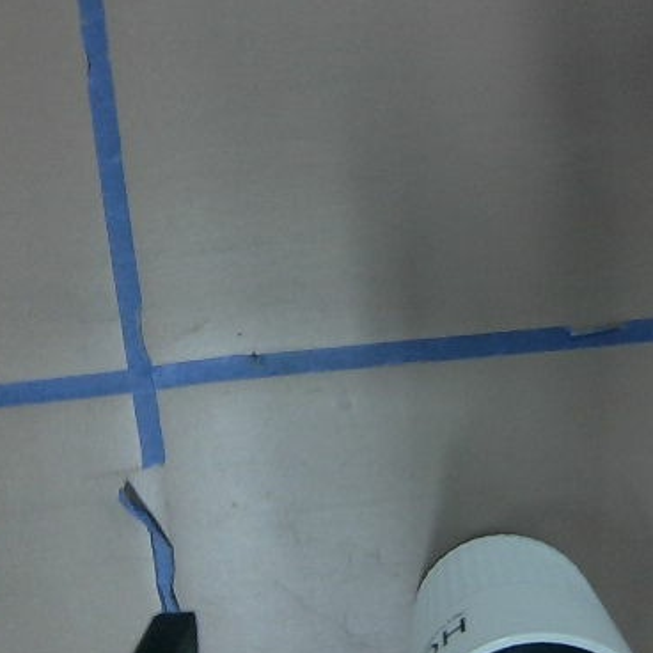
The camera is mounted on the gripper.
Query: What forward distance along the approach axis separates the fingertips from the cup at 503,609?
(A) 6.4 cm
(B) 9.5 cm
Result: B
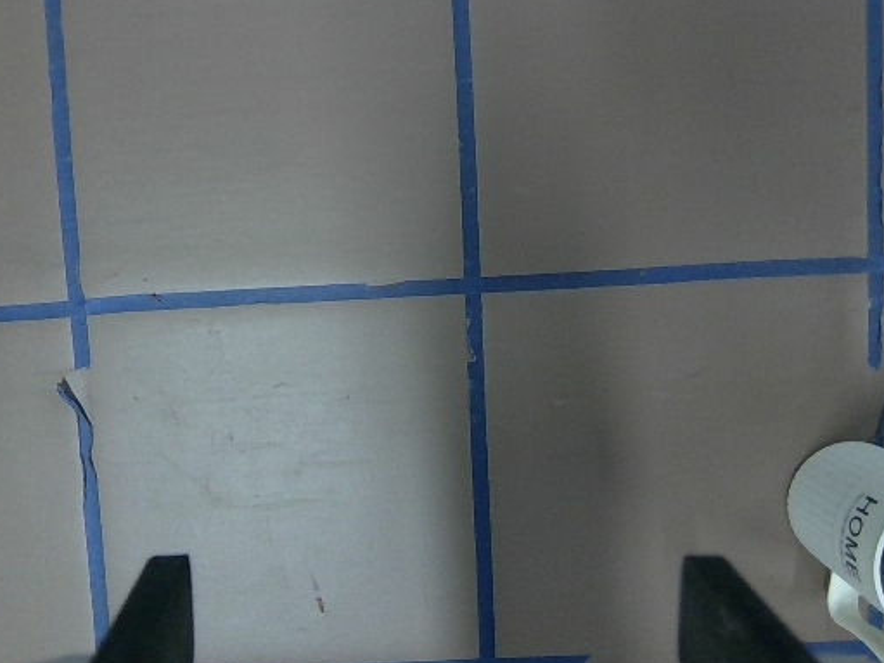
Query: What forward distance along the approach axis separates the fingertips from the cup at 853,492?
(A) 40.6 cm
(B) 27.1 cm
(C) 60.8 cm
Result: B
